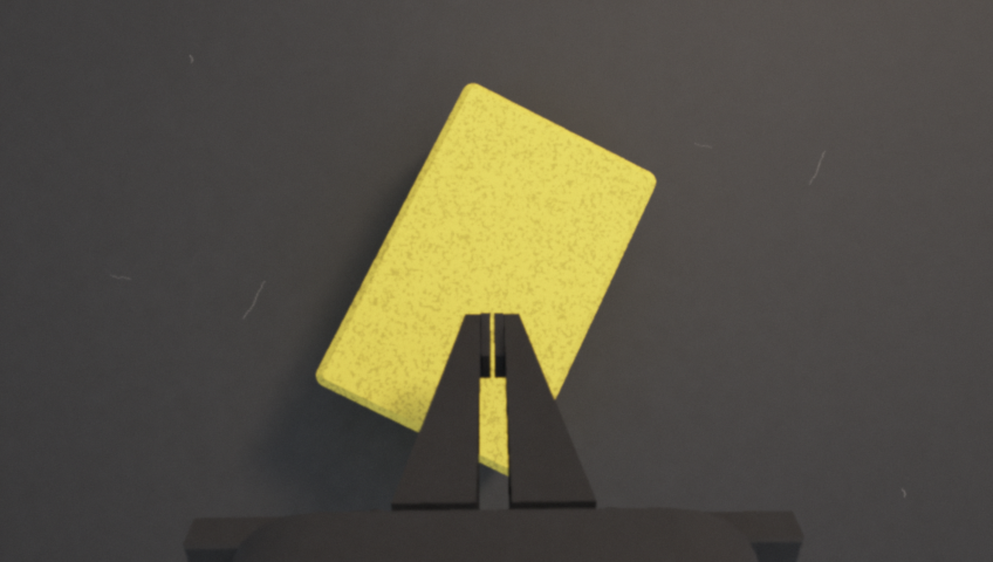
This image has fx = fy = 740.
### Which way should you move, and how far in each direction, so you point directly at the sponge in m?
right by 0.000 m; up by 0.004 m

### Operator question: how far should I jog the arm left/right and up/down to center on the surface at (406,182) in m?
left by 0.027 m; up by 0.007 m

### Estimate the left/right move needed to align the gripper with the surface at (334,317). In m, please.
left by 0.049 m

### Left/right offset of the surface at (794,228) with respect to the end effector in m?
right by 0.102 m

